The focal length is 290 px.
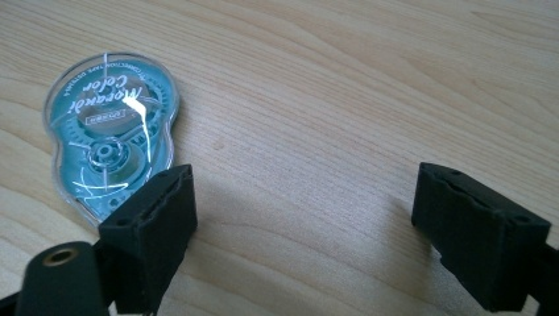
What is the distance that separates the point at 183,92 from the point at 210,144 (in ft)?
0.10

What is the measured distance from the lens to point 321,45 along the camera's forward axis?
0.15 meters

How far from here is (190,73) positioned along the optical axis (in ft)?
0.45

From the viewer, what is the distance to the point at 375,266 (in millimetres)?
95

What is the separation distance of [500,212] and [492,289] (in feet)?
0.06

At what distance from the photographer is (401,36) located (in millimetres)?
152

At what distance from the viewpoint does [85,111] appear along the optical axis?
10.9 centimetres

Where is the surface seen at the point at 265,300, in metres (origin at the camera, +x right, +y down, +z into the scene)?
(-0.004, 0.045, 0.090)

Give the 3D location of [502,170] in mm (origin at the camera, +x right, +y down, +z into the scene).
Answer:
(90, 5, 113)

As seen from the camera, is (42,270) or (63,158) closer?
(42,270)

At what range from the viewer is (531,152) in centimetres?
11.8

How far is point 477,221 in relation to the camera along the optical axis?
0.07 metres

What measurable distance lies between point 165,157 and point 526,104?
15.9 centimetres

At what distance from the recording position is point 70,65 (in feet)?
0.46

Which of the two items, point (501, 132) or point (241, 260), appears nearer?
point (241, 260)

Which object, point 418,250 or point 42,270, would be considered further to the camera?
point 418,250

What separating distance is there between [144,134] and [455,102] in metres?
0.14
